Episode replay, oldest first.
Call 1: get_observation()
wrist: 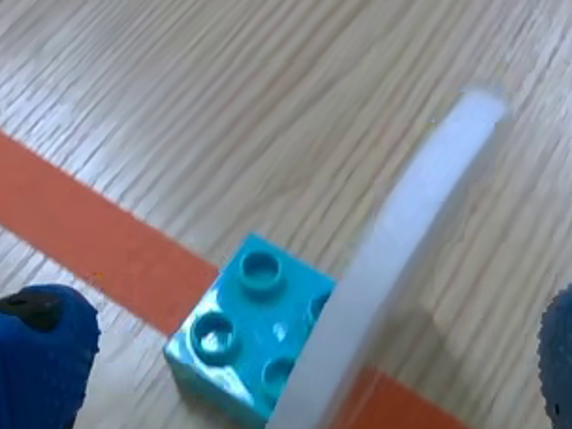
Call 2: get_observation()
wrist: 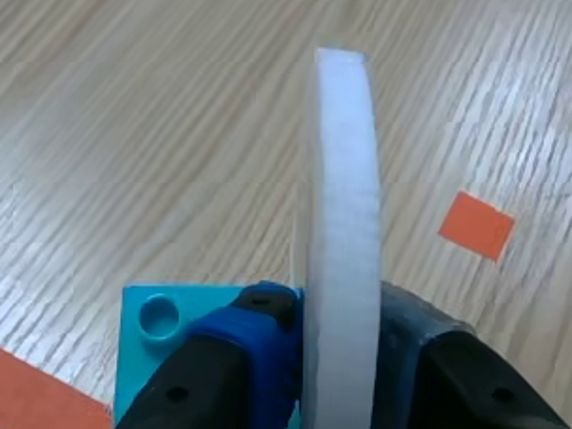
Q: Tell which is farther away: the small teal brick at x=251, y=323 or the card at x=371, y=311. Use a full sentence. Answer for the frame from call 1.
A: Of the small teal brick at x=251, y=323 and the card at x=371, y=311, the one sitting further away is the small teal brick.
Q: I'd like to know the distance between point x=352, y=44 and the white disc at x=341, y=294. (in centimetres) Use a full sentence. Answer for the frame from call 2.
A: A string stretched from point x=352, y=44 to the white disc at x=341, y=294 would measure 20.9 cm.
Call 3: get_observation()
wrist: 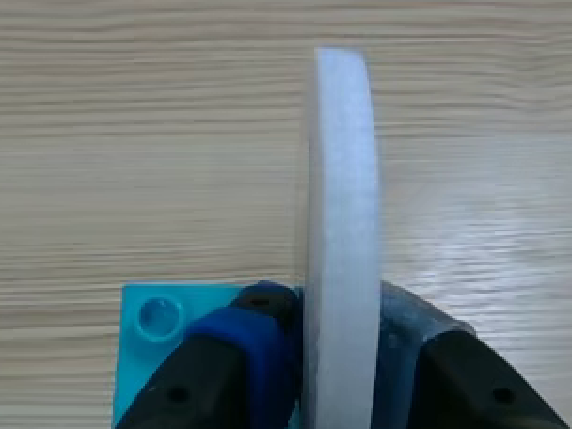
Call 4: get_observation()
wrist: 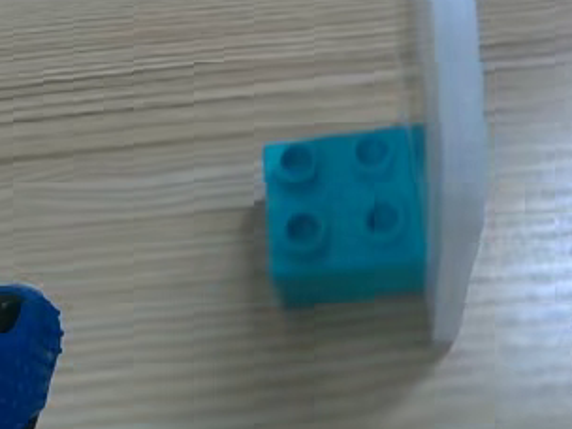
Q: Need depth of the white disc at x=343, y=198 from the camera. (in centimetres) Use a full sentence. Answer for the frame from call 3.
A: The camera depth at the white disc at x=343, y=198 is 11.7 cm.
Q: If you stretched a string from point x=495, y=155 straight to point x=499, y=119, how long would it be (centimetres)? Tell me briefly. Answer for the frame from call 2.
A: Straight-line distance, point x=495, y=155 to point x=499, y=119: 1.6 cm.
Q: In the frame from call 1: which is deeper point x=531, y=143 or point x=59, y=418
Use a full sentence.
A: In terms of distance to the camera, between point x=531, y=143 and point x=59, y=418 the larger belongs to point x=531, y=143.
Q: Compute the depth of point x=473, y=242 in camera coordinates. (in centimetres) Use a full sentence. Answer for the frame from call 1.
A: Point x=473, y=242 is at a depth of 18.8 cm.
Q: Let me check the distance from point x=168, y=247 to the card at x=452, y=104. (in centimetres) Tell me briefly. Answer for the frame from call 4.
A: Straight-line distance, point x=168, y=247 to the card at x=452, y=104: 11.3 cm.
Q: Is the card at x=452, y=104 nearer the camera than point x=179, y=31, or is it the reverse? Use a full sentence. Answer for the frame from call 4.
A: Between the card at x=452, y=104 and point x=179, y=31, the one more in the foreground is the card at x=452, y=104.
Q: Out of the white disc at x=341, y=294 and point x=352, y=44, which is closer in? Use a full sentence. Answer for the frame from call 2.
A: Between point x=352, y=44 and the white disc at x=341, y=294, the nearer to the camera turns out to be the white disc at x=341, y=294.
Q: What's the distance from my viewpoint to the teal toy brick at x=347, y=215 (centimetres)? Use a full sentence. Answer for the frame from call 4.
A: The depth of the teal toy brick at x=347, y=215 is 15.3 cm.
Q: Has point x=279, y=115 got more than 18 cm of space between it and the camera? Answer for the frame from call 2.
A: Yes
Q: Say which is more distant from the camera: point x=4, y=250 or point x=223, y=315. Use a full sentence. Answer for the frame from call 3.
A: Between point x=4, y=250 and point x=223, y=315, the one lying at greater depth is point x=4, y=250.
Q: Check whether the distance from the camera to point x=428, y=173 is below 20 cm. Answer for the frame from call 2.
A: No
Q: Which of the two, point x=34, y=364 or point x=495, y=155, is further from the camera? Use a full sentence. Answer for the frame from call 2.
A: Of point x=34, y=364 and point x=495, y=155, the more remote from the camera is point x=495, y=155.
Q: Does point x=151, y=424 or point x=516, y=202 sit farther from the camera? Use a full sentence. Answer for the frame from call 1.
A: Of the pair point x=151, y=424 and point x=516, y=202, the one farther out is point x=516, y=202.
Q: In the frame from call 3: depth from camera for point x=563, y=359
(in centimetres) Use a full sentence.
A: The range from the camera to point x=563, y=359 is 23.1 cm.
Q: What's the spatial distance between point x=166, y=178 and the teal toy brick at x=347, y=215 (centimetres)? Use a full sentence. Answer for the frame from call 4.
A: Point x=166, y=178 and the teal toy brick at x=347, y=215 are 6.8 cm apart.
